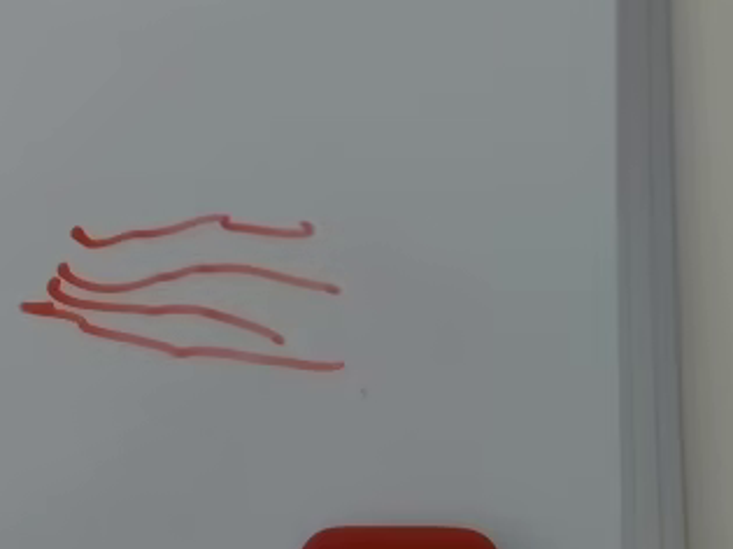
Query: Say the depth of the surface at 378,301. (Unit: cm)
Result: 46.2 cm
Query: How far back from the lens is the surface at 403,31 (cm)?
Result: 50.6 cm
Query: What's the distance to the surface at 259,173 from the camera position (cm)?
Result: 48.8 cm
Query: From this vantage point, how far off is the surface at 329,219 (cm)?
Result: 47.7 cm
